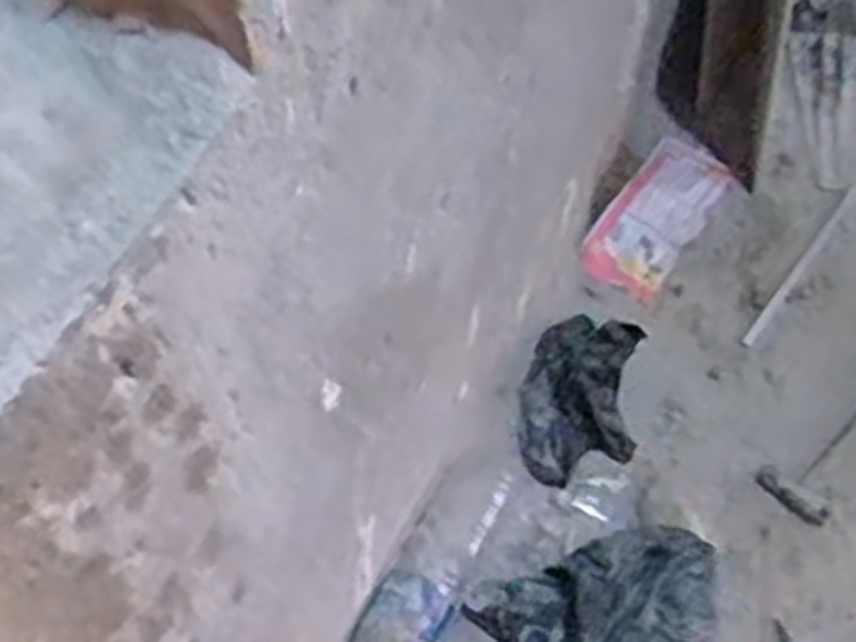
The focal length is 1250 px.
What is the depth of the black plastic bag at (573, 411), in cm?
154.8
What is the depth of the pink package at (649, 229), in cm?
172.4
